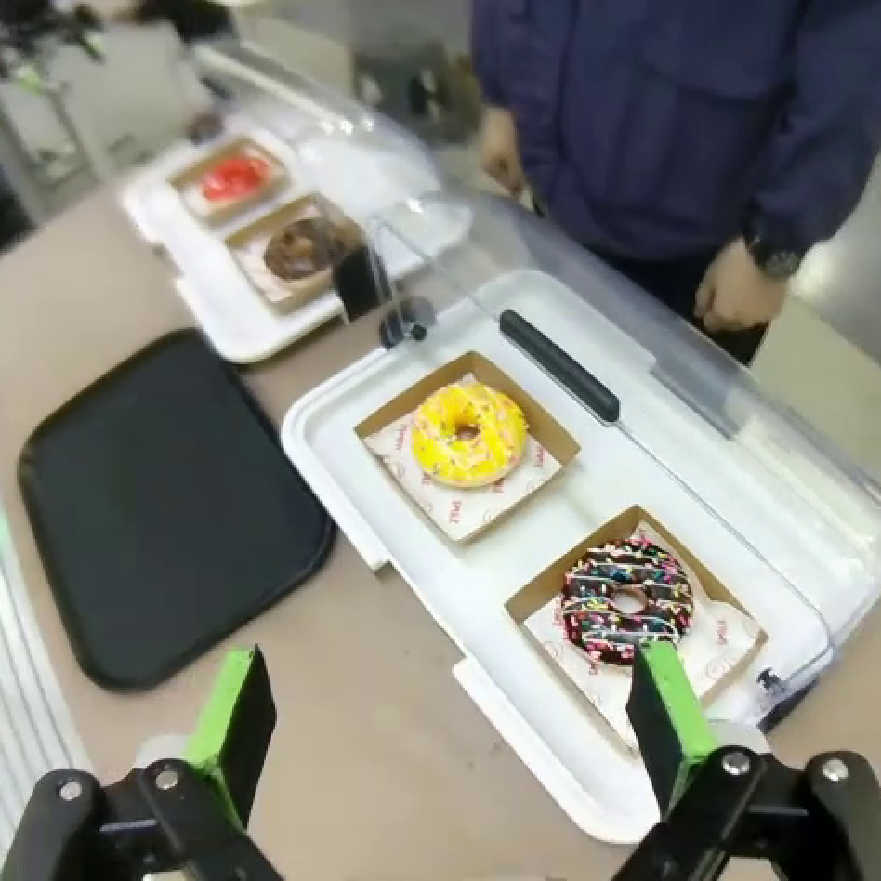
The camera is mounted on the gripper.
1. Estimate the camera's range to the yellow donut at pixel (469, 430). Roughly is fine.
Depth: 56 centimeters.
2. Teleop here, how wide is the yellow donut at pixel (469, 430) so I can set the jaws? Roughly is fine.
Something like 9 centimeters.
